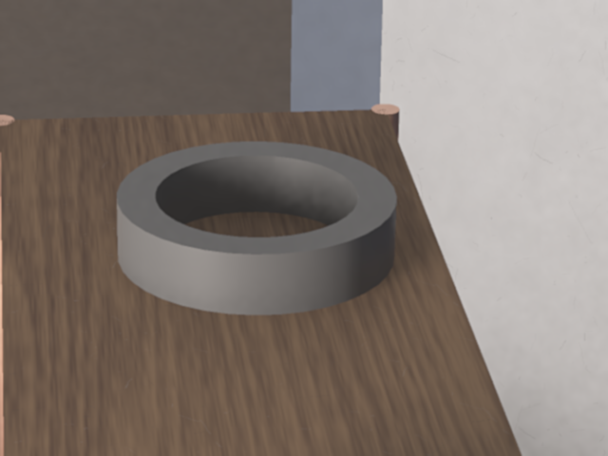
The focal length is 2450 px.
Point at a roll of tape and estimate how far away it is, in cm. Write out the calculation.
Position in the image: (256, 262)
Endpoints: (118, 228), (394, 228)
Apparent size = 394 - 118 = 276 px
Physical size ≈ 10.2 cm
Depth = focal length · physical size / apparent size = 2450 · 10.2 / 276 = 90.5 cm
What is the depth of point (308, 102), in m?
4.022
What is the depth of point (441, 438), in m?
0.800
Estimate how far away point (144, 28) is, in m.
4.460
